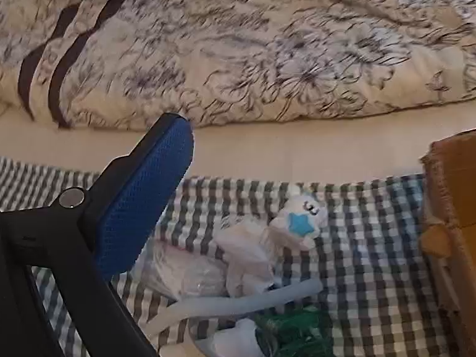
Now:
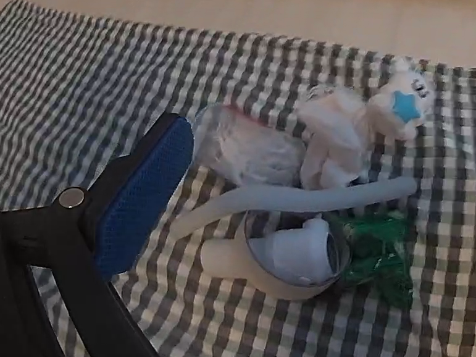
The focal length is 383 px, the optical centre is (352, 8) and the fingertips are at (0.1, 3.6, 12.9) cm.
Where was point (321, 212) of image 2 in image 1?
[249, 313]
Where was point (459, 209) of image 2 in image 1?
[362, 296]
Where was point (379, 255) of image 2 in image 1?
[298, 339]
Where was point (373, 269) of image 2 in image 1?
[297, 350]
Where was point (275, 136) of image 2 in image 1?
[200, 260]
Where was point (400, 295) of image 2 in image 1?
out of view
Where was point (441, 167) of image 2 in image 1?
[341, 267]
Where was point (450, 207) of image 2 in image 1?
[355, 296]
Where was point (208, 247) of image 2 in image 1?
[165, 351]
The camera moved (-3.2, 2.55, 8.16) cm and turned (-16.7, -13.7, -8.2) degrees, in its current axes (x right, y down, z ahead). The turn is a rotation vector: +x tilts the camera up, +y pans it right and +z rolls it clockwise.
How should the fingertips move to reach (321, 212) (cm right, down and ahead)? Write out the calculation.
Match in image 1: (249, 313)
Lens distortion: too large to triangulate
Estimated depth ≈ 25.8 cm
Right of the camera ≈ -2.3 cm
Down from the camera ≈ 15.3 cm
Offset = (right, down, depth) - fingertips = (-2.3, 15.3, 25.8) - (0.1, 3.6, 12.9) = (-2.4, 11.7, 12.9) cm
Would closing now pinch that exact spot? no
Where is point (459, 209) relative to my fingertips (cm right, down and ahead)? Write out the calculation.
Match in image 1: (362, 296)
Lens distortion: too large to triangulate
Estimated depth ≈ 26.6 cm
Right of the camera ≈ 8.5 cm
Down from the camera ≈ 16.0 cm
Offset = (right, down, depth) - fingertips = (8.5, 16.0, 26.6) - (0.1, 3.6, 12.9) = (8.4, 12.4, 13.7) cm
Would closing now pinch that exact spot? no
